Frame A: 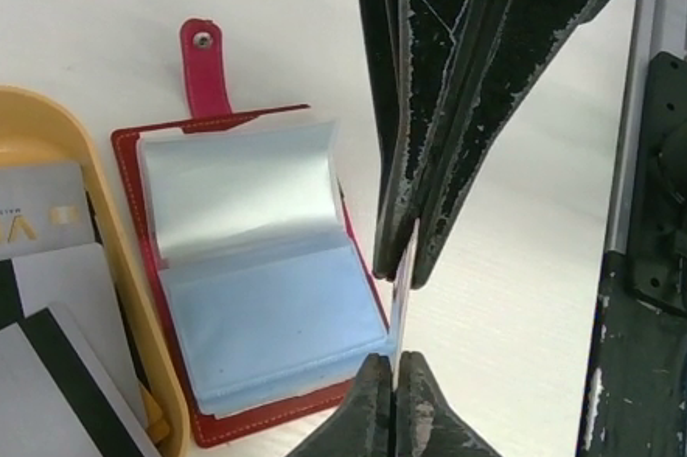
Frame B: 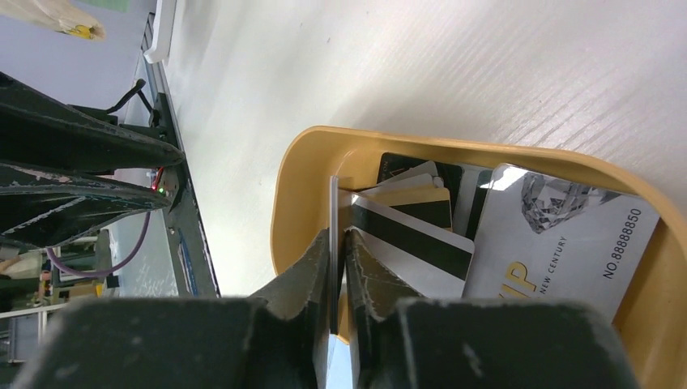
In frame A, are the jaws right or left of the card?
right

